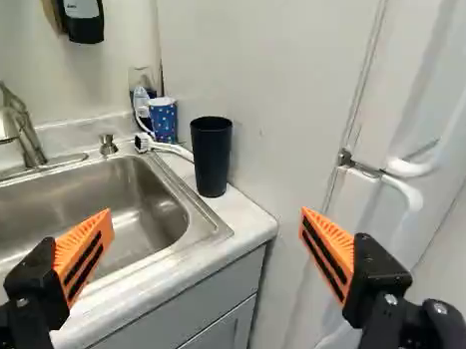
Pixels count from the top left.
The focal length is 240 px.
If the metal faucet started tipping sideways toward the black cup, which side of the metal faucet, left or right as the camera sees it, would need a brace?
right
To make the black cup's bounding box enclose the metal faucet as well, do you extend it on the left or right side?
left
